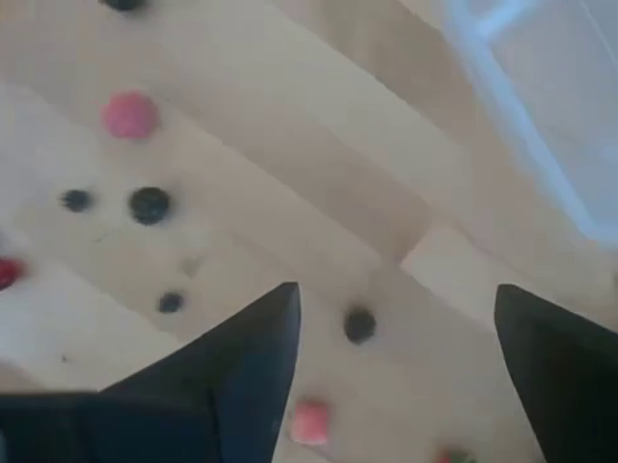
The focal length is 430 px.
Gripper shoves the pink berry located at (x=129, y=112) sideways, camera view: which way does it go, left or right?
A) left
B) right
Answer: A
After a vertical flip of this frame, where would the pink berry appear: left or right?
A) left
B) right
Answer: A
